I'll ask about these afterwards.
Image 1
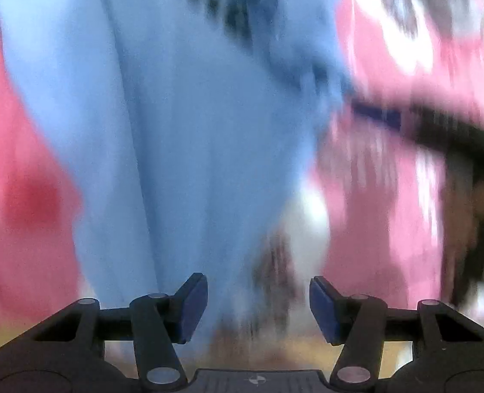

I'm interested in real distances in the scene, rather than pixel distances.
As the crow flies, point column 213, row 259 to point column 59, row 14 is 23 centimeters.
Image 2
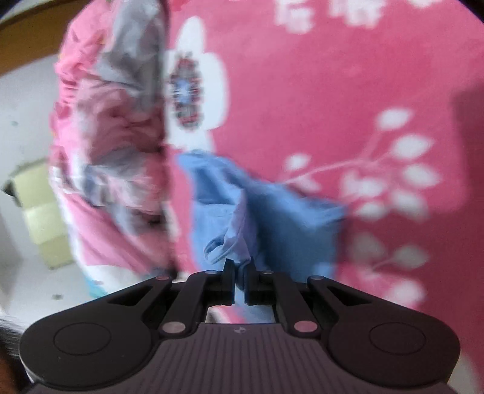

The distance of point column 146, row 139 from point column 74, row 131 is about 16 centimeters.
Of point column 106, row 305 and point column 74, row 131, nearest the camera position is point column 106, row 305.
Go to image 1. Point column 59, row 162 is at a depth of 19 centimeters.
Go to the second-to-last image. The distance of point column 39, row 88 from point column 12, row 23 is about 6 centimeters.
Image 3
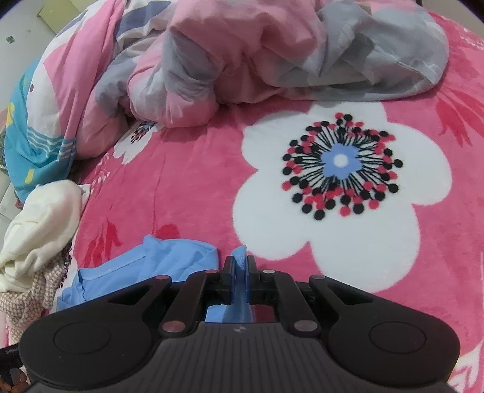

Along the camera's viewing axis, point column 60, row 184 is 43 centimeters out.
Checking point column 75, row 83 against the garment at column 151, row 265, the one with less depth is the garment at column 151, row 265.
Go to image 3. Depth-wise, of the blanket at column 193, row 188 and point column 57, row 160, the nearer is the blanket at column 193, row 188.
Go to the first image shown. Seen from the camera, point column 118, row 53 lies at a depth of 21 centimeters.
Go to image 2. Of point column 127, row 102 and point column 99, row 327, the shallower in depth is point column 99, row 327.
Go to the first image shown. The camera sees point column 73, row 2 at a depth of 19 centimeters.
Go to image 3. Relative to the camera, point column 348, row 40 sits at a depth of 17 centimeters.
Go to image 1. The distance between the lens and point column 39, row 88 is 18 centimeters.
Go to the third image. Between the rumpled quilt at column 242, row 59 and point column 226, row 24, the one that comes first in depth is point column 226, row 24.
